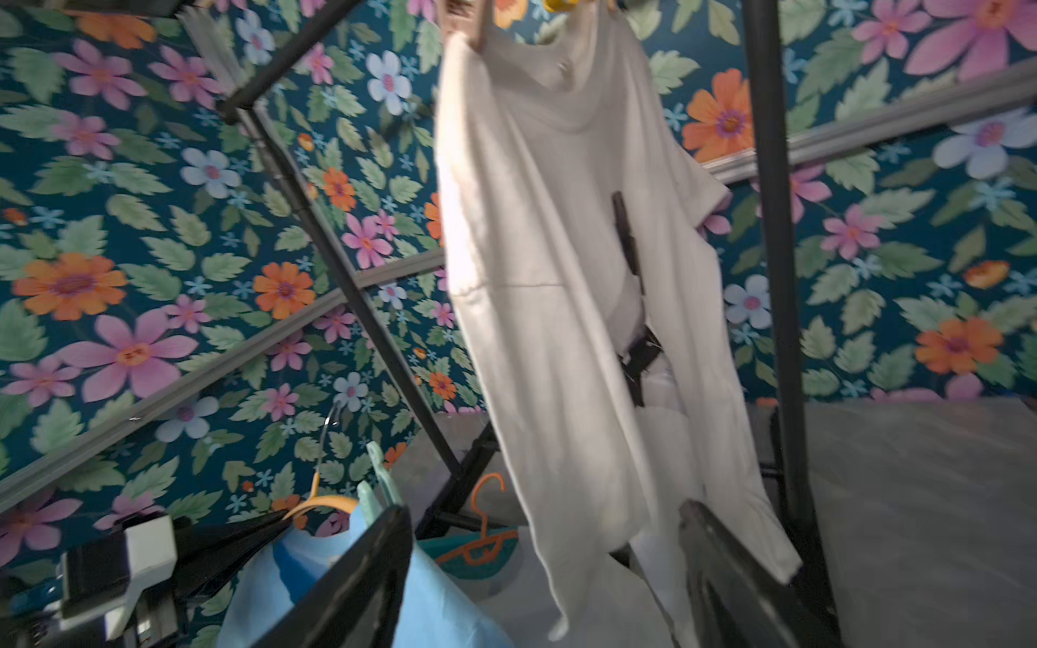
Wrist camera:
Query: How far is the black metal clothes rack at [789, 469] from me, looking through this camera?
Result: Estimated at 37.9 cm.
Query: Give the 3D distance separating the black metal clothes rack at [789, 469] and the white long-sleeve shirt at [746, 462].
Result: I get 8.9 cm.
